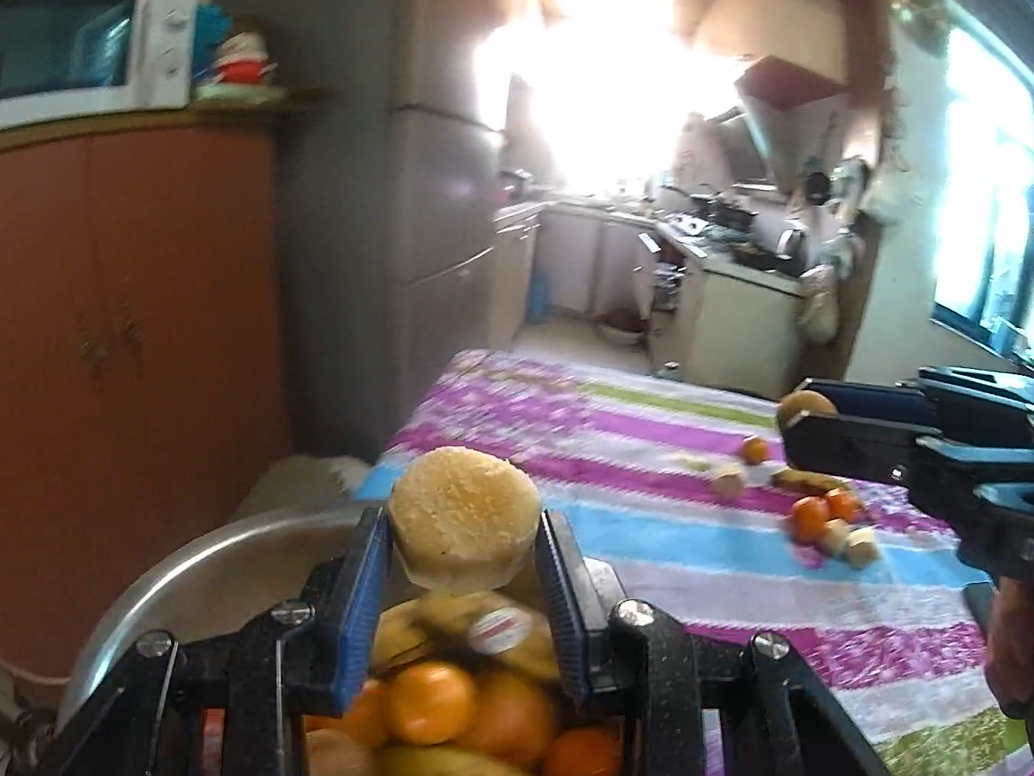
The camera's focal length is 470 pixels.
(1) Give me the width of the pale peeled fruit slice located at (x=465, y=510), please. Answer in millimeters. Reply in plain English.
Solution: Width-wise, the pale peeled fruit slice located at (x=465, y=510) comes in at 36 mm.
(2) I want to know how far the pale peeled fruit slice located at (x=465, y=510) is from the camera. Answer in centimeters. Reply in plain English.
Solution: The pale peeled fruit slice located at (x=465, y=510) has a depth from the camera of 11.1 cm.
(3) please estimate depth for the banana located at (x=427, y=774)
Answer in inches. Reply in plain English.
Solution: The depth of the banana located at (x=427, y=774) is 5.8 in.
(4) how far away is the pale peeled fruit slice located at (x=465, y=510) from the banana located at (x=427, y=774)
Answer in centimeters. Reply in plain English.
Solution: The real-world distance between the banana located at (x=427, y=774) and the pale peeled fruit slice located at (x=465, y=510) is approximately 13.1 cm.
